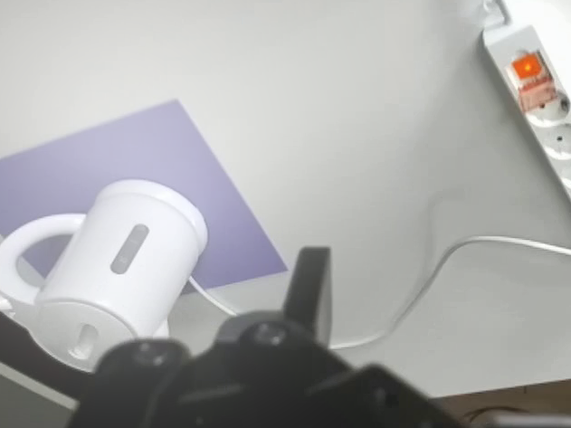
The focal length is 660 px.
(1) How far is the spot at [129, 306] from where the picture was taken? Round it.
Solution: Roughly 0.68 metres.
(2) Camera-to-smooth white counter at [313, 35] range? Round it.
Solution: Roughly 0.63 metres.
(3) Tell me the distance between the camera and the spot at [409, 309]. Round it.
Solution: Roughly 0.83 metres.
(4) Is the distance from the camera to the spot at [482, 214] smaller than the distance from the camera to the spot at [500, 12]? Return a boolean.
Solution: False
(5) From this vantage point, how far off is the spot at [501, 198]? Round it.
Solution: Roughly 0.70 metres.
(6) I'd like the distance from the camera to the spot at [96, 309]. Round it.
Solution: Roughly 0.67 metres.
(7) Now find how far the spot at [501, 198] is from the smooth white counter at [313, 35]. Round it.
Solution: Roughly 0.27 metres.
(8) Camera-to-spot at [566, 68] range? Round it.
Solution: Roughly 0.59 metres.
